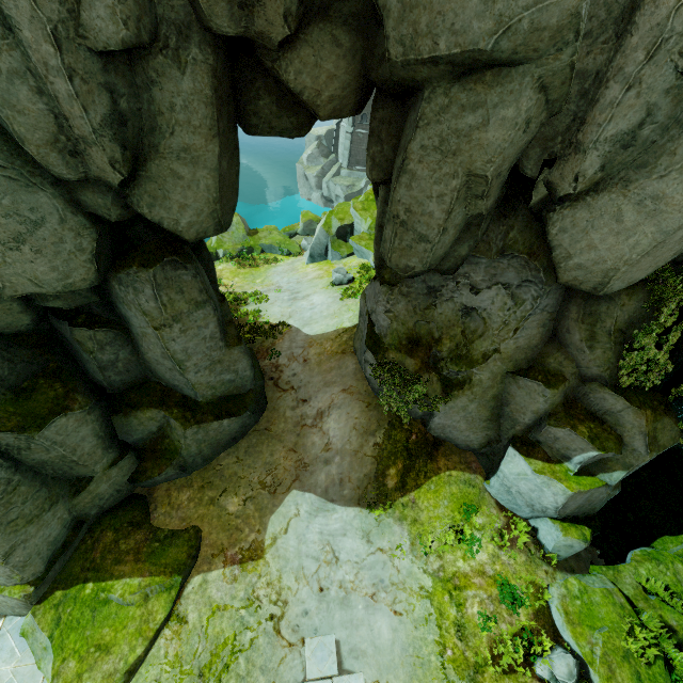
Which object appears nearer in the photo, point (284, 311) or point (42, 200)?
point (42, 200)

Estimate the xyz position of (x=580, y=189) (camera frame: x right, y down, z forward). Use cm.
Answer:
(429, -273, 614)

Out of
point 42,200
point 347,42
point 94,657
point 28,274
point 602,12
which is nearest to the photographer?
point 602,12

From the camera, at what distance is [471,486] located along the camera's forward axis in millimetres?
10523

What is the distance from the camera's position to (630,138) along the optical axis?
5.42 meters

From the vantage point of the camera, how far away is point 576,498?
8961 mm

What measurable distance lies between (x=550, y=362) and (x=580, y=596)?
6229 millimetres

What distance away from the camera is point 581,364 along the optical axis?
859cm

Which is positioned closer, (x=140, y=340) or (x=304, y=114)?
(x=304, y=114)

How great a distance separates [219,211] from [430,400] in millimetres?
7280

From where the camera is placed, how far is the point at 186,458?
11258mm

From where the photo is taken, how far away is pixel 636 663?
8227 millimetres

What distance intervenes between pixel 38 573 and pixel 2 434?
4.29 meters

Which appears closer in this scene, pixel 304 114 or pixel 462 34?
pixel 462 34

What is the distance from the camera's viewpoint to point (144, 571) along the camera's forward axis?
9.45 meters

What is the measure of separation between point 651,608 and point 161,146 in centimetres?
1658

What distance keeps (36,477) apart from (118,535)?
281cm

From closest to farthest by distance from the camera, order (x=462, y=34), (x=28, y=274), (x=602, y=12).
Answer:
1. (x=462, y=34)
2. (x=602, y=12)
3. (x=28, y=274)

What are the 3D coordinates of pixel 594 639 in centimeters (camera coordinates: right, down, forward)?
(629, 740, 848)

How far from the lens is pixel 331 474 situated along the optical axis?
11.5 m

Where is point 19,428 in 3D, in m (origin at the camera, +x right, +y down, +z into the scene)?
(-7.52, 2.03, 7.98)

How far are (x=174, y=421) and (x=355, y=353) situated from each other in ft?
20.7

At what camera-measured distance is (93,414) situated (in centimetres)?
942
